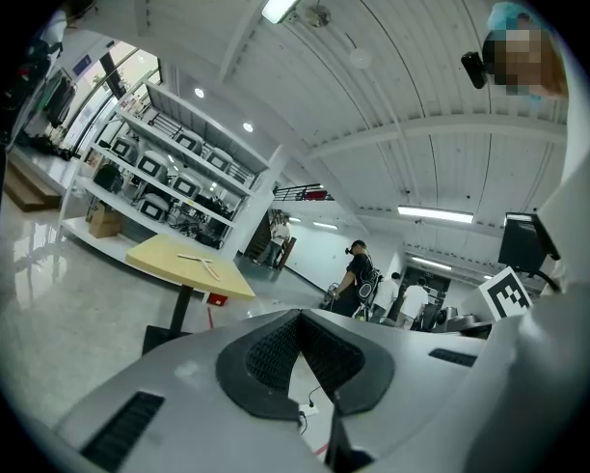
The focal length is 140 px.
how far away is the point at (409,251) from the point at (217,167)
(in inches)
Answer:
211.4 in.
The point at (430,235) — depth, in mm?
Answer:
2816 mm.
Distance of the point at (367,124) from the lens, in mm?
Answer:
1465 mm.
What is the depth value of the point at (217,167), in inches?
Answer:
55.9 in.
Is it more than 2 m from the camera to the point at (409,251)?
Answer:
Yes.
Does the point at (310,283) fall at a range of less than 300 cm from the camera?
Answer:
No.
